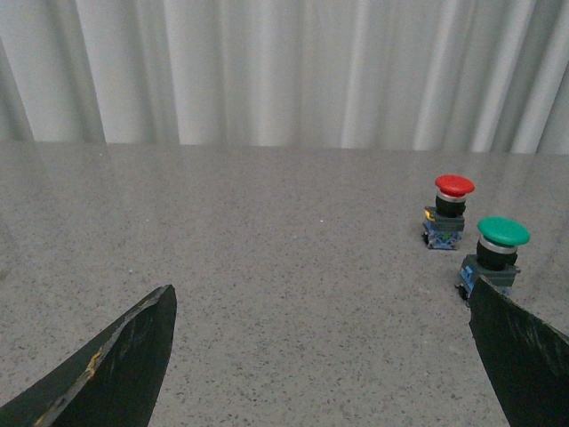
What's the actual width across the green-capped button?
1. 36mm
2. 23mm
3. 56mm
4. 87mm
1
